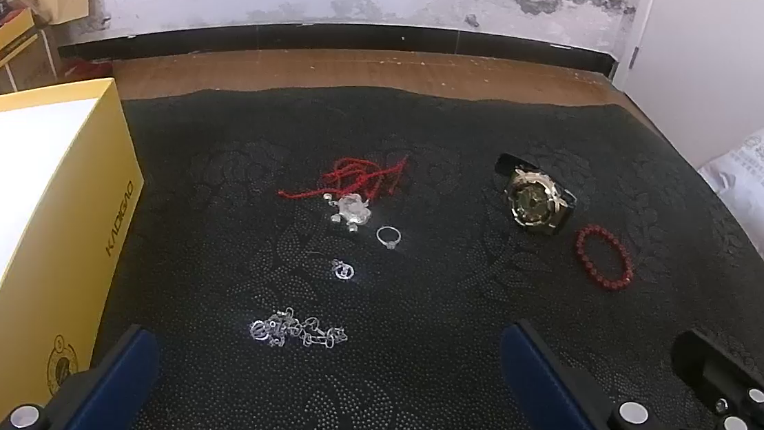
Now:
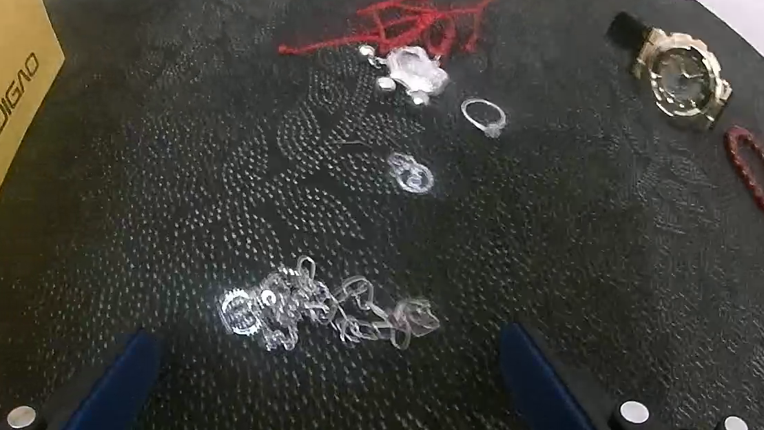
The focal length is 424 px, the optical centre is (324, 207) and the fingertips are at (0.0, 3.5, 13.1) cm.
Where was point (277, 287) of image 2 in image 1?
[276, 320]
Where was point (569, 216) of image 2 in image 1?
[427, 293]
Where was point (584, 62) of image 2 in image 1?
[472, 191]
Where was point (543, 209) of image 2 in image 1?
[412, 289]
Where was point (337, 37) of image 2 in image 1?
[312, 189]
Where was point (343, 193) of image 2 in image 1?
[309, 279]
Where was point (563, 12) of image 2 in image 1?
[470, 150]
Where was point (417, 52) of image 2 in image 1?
[355, 198]
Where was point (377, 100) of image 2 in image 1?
[331, 228]
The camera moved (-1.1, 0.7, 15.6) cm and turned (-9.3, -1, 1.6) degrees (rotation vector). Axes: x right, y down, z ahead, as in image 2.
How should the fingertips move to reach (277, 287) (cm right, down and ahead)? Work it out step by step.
Same point in image 1: (276, 320)
Lens distortion: too large to triangulate
Estimated depth: about 12.4 cm
Right of the camera = (x - centre x) * depth / focal length = (277 - 324) * 12.4 / 424 = -1.4 cm
Down from the camera = (y - centre y) * depth / focal length = (287 - 207) * 12.4 / 424 = 2.3 cm
Offset = (right, down, depth) - fingertips = (-1.4, 2.3, 12.4) - (0.0, 3.5, 13.1) = (-1.4, -1.2, -0.7) cm
Between the fingers? maybe
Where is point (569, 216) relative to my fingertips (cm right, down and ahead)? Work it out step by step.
Same point in image 1: (427, 293)
Lens distortion: too large to triangulate
Estimated depth: about 13.7 cm
Right of the camera: about 9.0 cm
Down from the camera: about 0.3 cm
Offset = (right, down, depth) - fingertips = (9.0, 0.3, 13.7) - (0.0, 3.5, 13.1) = (9.0, -3.2, 0.6) cm
Between the fingers? no
